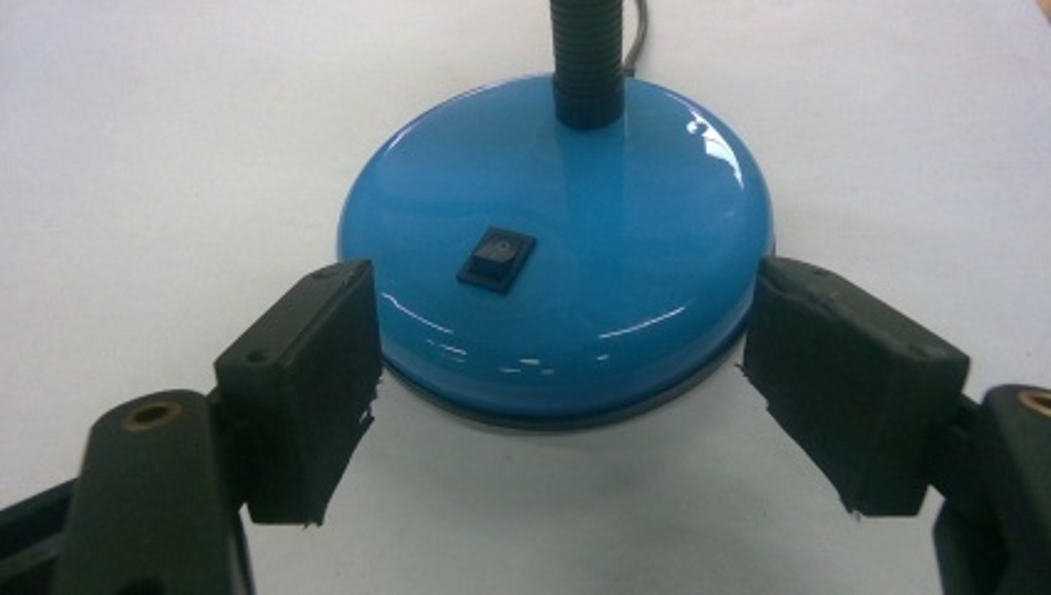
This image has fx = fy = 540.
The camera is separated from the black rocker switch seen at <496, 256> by fifteen centimetres.
